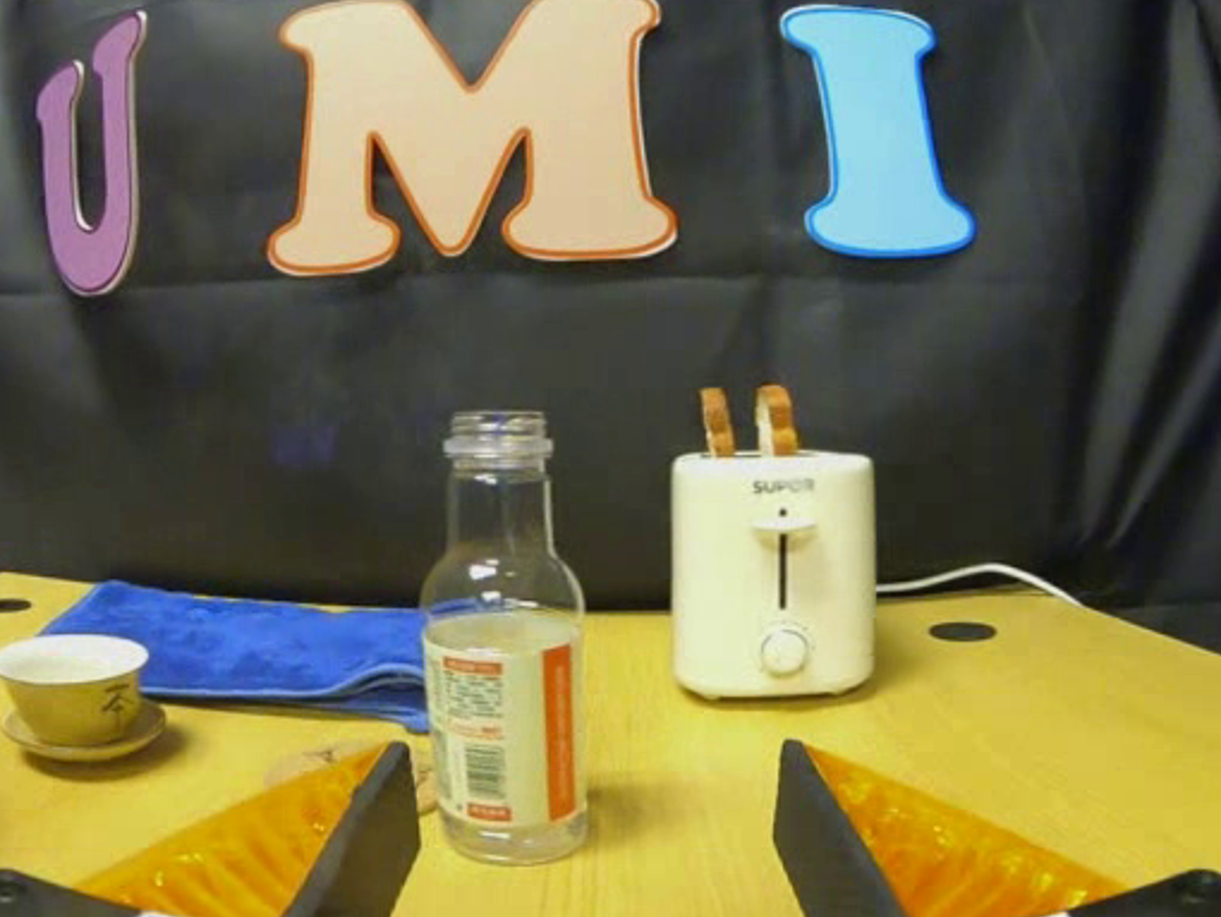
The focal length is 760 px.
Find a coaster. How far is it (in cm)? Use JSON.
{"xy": [156, 714], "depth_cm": 33.7}
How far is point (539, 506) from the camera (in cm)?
28.0
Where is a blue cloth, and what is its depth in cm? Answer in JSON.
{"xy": [240, 650], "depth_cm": 44.5}
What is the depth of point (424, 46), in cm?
63.6
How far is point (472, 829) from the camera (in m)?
0.264
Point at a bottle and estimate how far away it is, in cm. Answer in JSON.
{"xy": [496, 602], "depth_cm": 26.5}
